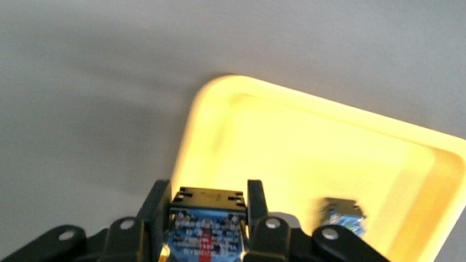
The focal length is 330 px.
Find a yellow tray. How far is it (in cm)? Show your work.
Pixel: (313, 147)
Opposite edges: (189, 118), (458, 216)
Size in the image = sqrt((458 - 189)^2 + (216 - 118)^2) = 286 px
Real size ≈ 26.6 cm
Depth = focal length * real size / size in the image = 330 * 26.6 / 286 = 30.7 cm
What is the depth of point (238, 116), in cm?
30.9
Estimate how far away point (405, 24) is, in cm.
28.4
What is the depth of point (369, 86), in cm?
30.0
